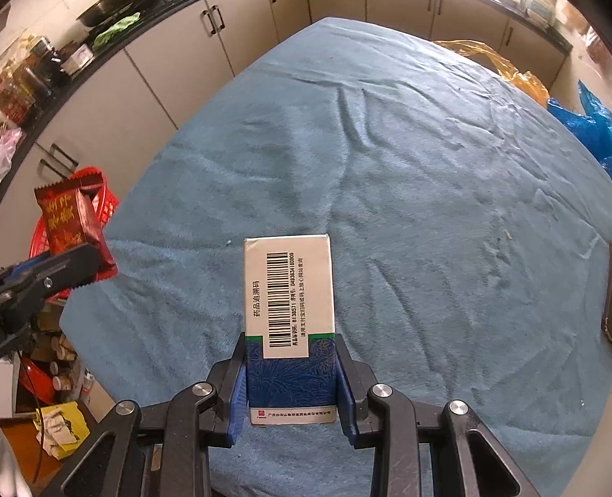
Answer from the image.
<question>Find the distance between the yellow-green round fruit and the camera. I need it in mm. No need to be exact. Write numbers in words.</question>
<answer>not visible</answer>
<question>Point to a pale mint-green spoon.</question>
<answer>pale mint-green spoon not found</answer>
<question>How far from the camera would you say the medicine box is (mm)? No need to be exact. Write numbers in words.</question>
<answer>ninety-six millimetres</answer>
